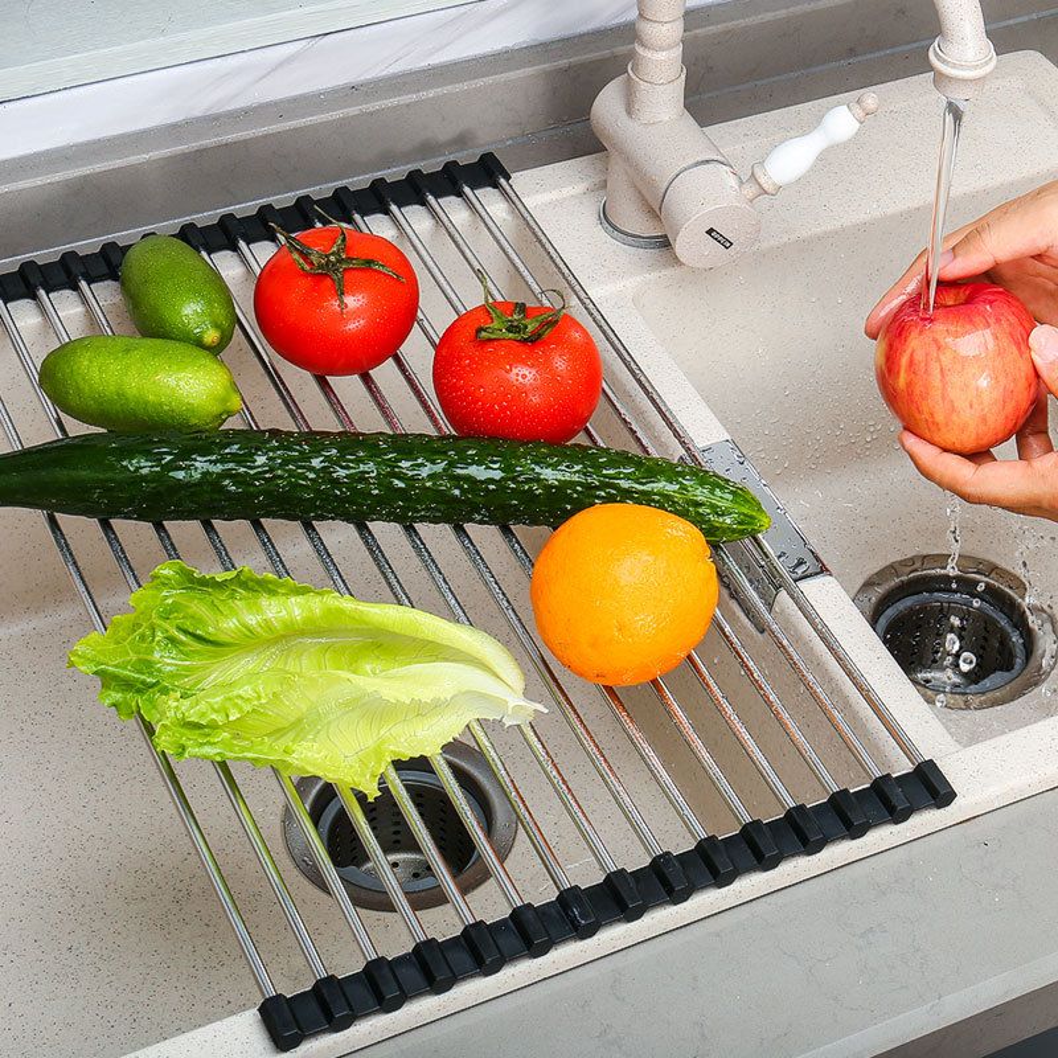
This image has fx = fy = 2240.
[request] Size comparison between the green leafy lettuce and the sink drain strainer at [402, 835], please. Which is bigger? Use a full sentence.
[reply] Of the green leafy lettuce and the sink drain strainer at [402, 835], the bigger one in real life is the green leafy lettuce.
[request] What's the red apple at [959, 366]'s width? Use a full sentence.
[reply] To fit around the red apple at [959, 366], the fingers should spread 0.077 m.
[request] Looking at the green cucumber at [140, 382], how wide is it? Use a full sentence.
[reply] To fit around the green cucumber at [140, 382], the fingers should spread 0.042 m.
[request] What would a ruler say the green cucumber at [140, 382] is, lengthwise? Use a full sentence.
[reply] The actual length of the green cucumber at [140, 382] is close to 0.092 m.
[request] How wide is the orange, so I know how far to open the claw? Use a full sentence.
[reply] Edge to edge, the orange spans 0.076 m.
